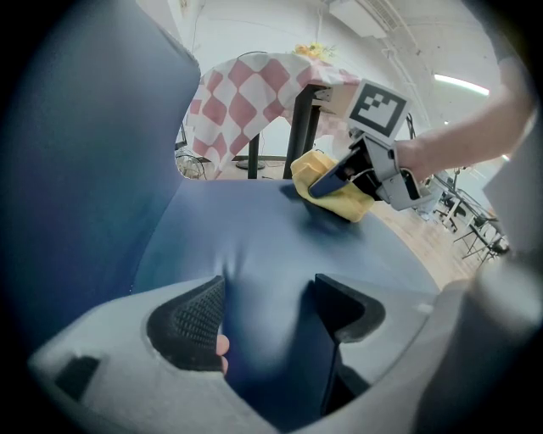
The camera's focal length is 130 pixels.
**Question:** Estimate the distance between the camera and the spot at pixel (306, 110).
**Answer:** 46.9cm

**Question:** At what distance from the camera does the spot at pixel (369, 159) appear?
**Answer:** 13.2cm

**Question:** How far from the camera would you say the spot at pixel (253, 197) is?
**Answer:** 22.0cm

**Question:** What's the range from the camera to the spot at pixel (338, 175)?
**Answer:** 16.4cm

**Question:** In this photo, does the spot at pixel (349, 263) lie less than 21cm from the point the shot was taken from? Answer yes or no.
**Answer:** Yes

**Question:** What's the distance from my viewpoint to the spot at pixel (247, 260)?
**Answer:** 12.5cm

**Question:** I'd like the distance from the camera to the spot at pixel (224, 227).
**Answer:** 15.5cm

